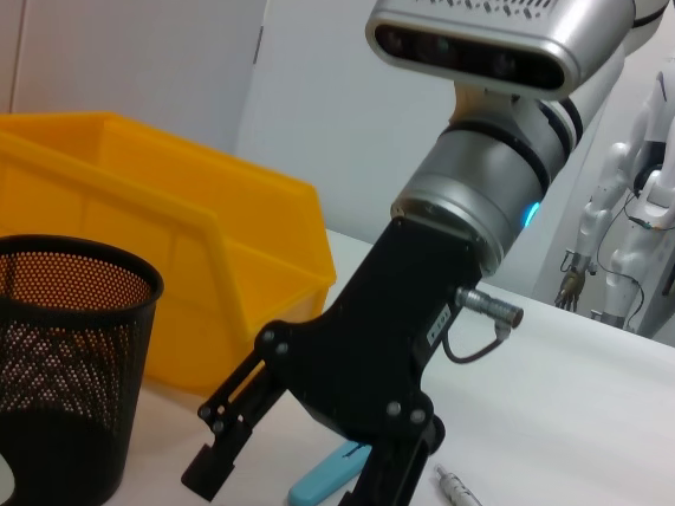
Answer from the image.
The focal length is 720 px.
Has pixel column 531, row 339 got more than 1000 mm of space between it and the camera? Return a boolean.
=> False
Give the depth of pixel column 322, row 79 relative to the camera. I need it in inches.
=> 33.6 in.
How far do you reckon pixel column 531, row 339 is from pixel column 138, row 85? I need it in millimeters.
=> 436 mm.
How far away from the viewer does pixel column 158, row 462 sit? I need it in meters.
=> 0.377 m.
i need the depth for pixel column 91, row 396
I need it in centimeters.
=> 30.9 cm.
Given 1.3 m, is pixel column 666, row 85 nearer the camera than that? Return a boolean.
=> False
